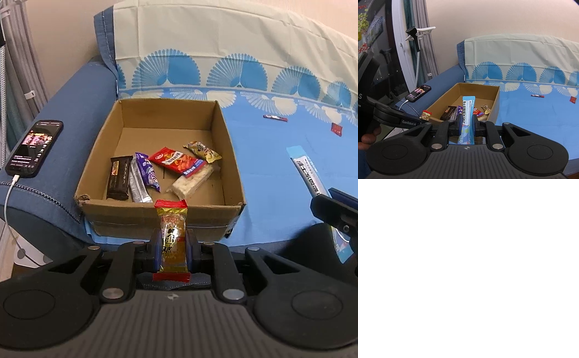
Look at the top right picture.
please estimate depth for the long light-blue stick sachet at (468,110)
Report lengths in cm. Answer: About 14.1 cm
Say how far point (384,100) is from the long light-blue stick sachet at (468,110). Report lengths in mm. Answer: About 1870 mm
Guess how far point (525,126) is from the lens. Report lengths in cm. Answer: About 43.3 cm
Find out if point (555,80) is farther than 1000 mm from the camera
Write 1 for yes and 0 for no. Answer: 0
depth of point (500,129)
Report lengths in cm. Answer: About 8.8 cm
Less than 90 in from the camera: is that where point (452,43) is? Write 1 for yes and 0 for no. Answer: 1
